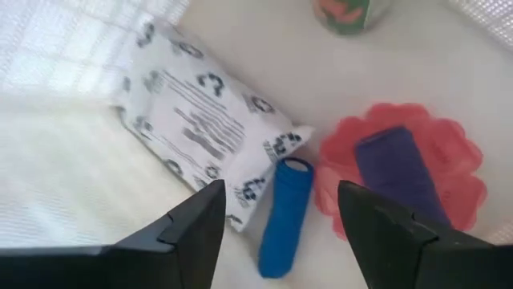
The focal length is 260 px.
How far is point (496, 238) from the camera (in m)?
0.203
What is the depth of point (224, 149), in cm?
21.4
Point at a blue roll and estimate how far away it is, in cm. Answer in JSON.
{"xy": [292, 179], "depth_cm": 21.1}
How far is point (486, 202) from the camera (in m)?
0.197
